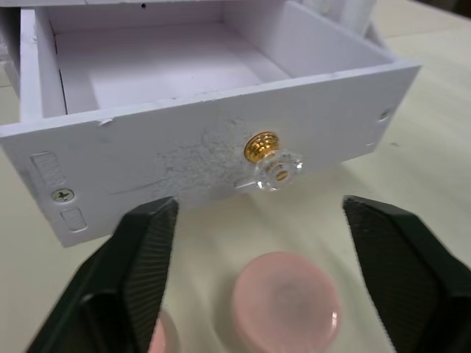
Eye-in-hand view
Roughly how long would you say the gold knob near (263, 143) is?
1.5 cm
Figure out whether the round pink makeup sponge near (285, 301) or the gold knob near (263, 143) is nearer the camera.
The gold knob
